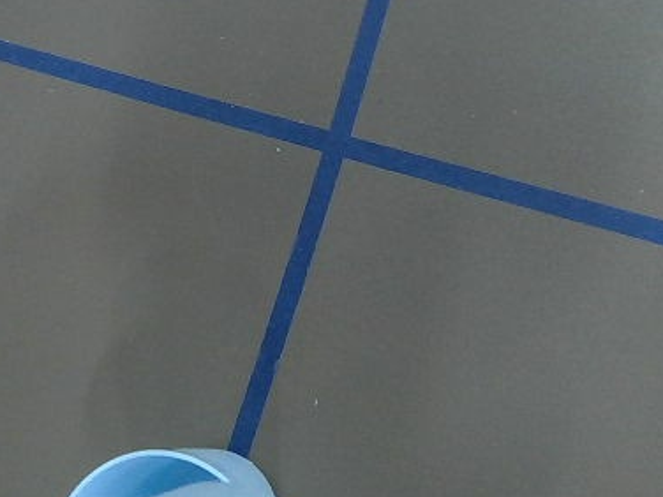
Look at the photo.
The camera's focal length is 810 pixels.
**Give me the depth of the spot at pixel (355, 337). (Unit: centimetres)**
35.7 cm

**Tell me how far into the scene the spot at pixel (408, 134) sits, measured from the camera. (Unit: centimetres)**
36.4 cm

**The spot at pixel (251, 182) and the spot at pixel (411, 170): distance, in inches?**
2.8 in

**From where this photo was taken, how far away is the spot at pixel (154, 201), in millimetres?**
373 mm

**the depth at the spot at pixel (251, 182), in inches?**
14.5 in

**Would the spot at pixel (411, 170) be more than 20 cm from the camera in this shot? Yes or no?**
yes

